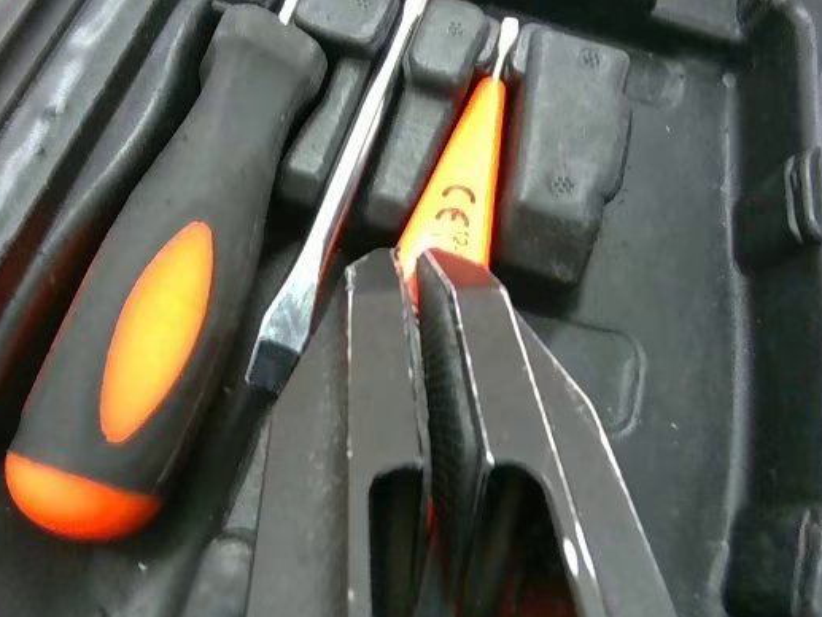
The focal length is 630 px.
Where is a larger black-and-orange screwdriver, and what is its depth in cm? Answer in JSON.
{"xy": [167, 325], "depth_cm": 8.7}
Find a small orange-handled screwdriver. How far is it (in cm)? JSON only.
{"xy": [463, 178], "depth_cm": 10.9}
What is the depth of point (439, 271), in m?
0.08
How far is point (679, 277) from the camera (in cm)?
12.0
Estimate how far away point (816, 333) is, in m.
0.10
